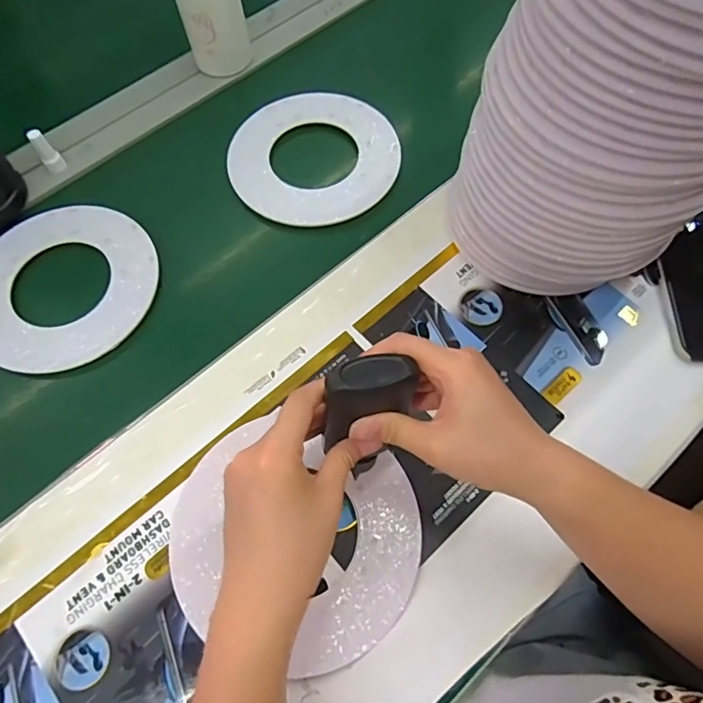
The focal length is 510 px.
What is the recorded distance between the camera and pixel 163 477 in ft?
1.475

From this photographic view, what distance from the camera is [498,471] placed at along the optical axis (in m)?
0.293

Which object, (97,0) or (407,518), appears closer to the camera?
(407,518)

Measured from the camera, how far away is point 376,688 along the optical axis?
38.2 centimetres

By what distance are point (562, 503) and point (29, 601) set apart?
0.410m

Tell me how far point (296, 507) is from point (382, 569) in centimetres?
15.3

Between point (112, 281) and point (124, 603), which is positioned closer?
point (124, 603)

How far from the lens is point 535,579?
0.406m

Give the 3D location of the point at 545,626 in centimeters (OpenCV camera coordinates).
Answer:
(18.1, 25.6, 47.9)

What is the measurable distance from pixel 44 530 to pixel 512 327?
44.9cm

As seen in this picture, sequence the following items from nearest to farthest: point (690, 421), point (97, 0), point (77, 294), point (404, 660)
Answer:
point (404, 660), point (690, 421), point (77, 294), point (97, 0)

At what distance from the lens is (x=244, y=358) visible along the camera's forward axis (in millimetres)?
494

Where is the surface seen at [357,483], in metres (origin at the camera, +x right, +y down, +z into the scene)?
(0.005, 0.108, 0.423)

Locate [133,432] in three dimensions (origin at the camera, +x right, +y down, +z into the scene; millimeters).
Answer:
(-193, 72, 456)

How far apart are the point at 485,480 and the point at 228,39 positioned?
593 millimetres

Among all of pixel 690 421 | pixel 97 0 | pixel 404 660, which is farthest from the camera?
pixel 97 0

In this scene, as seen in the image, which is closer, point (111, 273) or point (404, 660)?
point (404, 660)

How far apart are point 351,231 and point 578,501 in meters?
0.365

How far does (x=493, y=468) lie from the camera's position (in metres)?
0.293

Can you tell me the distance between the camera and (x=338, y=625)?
1.290 feet

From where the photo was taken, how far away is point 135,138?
63.8cm

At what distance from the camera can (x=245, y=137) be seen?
60.3 centimetres

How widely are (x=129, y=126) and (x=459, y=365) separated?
0.565 m
